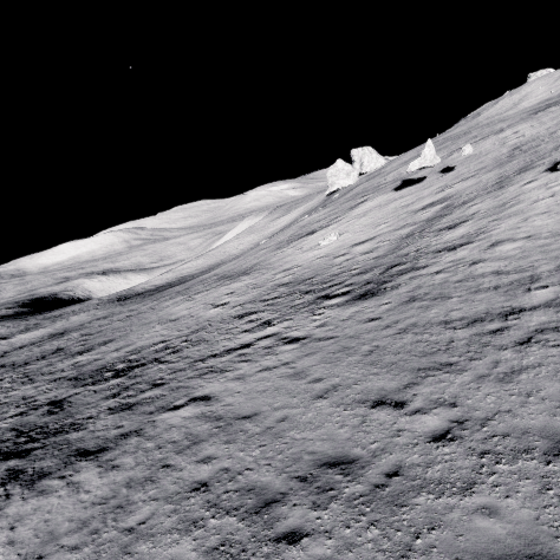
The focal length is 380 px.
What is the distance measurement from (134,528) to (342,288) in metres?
14.9

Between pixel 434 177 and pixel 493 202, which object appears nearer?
pixel 493 202

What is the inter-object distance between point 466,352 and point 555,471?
472 centimetres

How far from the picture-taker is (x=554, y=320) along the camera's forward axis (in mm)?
9972

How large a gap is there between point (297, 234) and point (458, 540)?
40601mm

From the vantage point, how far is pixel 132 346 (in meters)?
27.0

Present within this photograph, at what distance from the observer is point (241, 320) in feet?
74.5

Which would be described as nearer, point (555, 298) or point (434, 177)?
point (555, 298)

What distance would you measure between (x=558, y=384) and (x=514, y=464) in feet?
8.47

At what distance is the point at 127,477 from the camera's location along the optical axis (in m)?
10.6

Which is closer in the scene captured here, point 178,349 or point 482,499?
point 482,499

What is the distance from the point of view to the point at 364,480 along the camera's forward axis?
7.21 m

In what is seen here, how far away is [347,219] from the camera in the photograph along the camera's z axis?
3873cm

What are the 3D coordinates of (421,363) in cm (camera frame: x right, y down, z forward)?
(414, 246, 1067)

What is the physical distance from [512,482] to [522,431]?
1.31 meters

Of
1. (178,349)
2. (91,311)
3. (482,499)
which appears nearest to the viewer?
(482,499)

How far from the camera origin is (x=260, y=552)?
21.2 feet

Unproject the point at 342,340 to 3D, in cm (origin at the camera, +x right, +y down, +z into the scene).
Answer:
(244, 241, 1444)

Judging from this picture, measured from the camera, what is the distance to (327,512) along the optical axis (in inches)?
267

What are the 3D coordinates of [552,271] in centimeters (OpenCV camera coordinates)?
(953, -28, 1277)

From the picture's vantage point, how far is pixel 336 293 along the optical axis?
2027cm

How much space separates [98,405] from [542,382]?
17406 millimetres

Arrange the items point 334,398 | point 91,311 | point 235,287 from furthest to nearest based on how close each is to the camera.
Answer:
point 91,311 → point 235,287 → point 334,398
